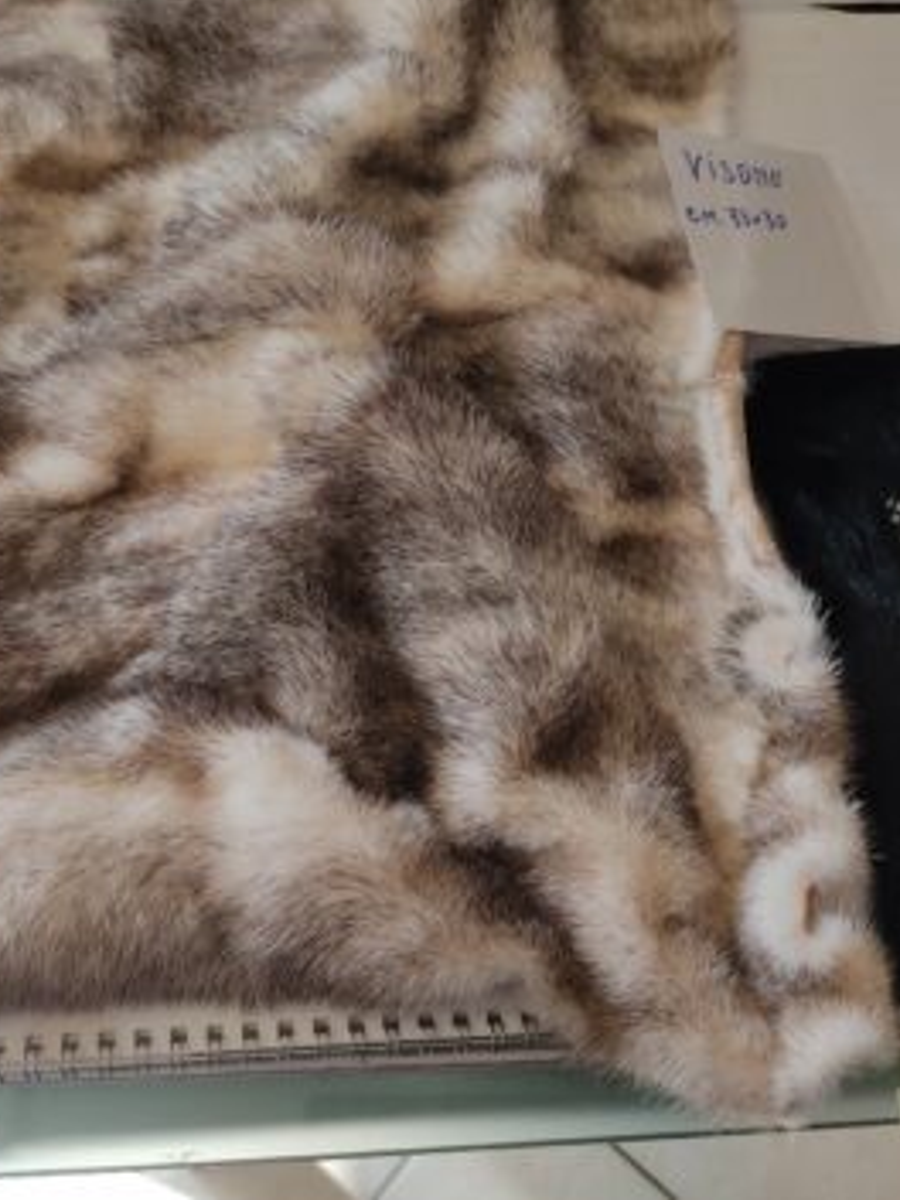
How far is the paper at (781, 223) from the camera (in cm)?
40.3
